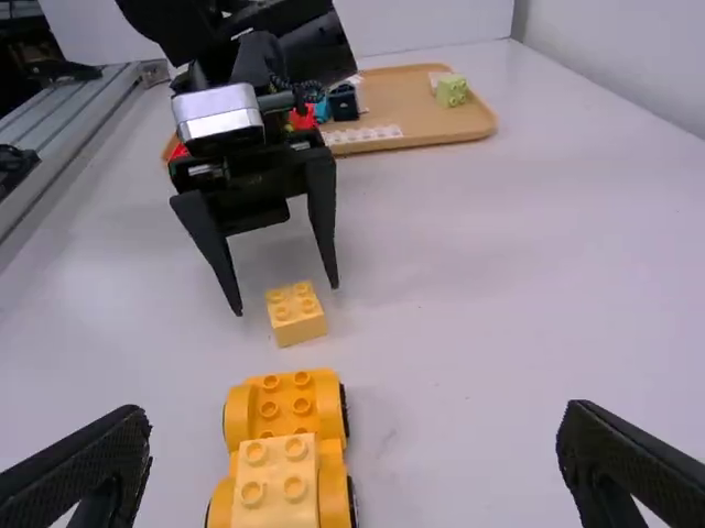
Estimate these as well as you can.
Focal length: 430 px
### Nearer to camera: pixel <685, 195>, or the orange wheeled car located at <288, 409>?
That's the orange wheeled car located at <288, 409>.

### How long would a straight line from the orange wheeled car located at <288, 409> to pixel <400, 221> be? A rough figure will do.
Approximately 0.20 metres.

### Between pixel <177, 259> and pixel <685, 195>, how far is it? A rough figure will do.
approx 0.43 metres

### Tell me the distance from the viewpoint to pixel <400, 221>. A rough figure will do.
Close to 0.37 metres.

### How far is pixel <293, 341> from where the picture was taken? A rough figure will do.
Somewhere near 0.27 metres.

